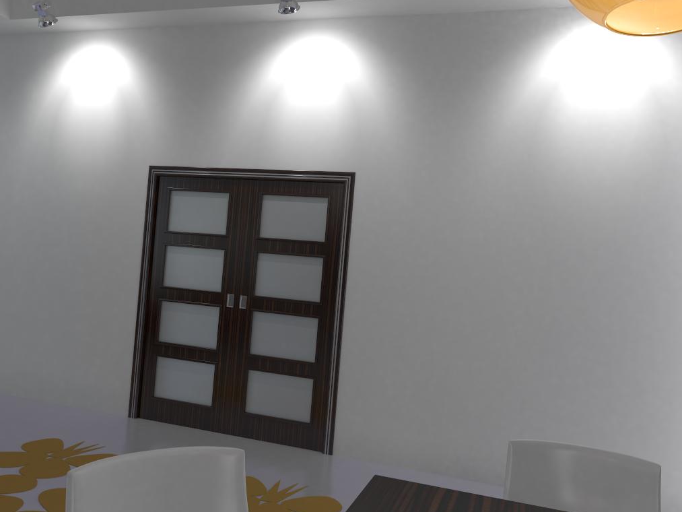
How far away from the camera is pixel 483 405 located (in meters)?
4.02

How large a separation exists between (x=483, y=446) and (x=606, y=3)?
3501mm

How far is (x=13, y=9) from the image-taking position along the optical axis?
16.4ft

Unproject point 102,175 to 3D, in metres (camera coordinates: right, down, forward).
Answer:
(-2.01, -0.68, 5.02)

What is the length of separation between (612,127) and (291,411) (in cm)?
298

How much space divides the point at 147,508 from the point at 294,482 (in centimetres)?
221

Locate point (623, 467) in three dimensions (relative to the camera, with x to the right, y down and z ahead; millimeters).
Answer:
(988, 740, 2088)

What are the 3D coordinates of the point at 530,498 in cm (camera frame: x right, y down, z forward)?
(67, 86, 213)

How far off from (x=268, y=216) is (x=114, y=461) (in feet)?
10.1

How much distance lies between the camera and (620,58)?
151 inches

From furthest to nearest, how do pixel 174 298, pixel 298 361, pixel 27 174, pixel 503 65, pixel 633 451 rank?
1. pixel 27 174
2. pixel 174 298
3. pixel 298 361
4. pixel 503 65
5. pixel 633 451

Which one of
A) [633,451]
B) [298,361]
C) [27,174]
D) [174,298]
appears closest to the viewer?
[633,451]

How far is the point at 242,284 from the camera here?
4.62 meters

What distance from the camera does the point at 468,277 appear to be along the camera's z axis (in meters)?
4.08

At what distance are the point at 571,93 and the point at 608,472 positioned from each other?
2.64 m

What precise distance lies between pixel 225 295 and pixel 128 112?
69.4 inches

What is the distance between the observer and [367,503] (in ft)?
5.06

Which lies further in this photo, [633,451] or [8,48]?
[8,48]

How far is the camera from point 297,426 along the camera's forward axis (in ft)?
14.6

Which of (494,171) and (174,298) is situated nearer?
(494,171)

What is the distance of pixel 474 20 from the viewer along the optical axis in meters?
4.13

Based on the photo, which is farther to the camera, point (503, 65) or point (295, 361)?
point (295, 361)

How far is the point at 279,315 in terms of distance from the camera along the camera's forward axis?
454 centimetres
